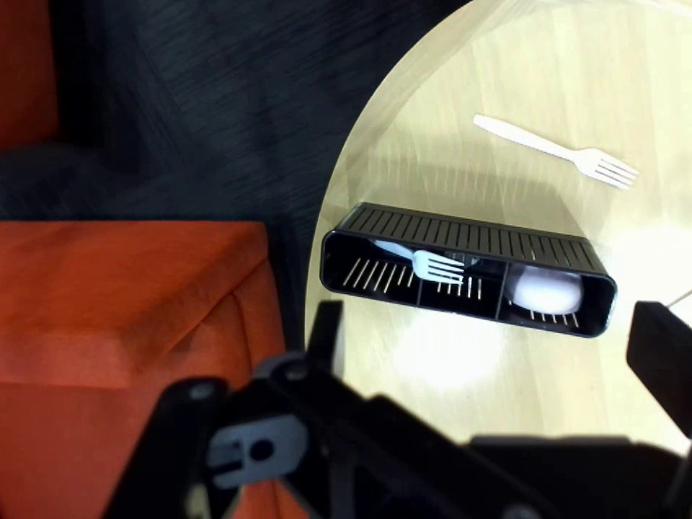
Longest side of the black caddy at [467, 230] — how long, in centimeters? 25.8
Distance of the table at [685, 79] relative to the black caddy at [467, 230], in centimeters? 23.2
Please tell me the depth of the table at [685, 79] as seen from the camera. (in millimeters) 469
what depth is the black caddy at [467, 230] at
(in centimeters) 51.8
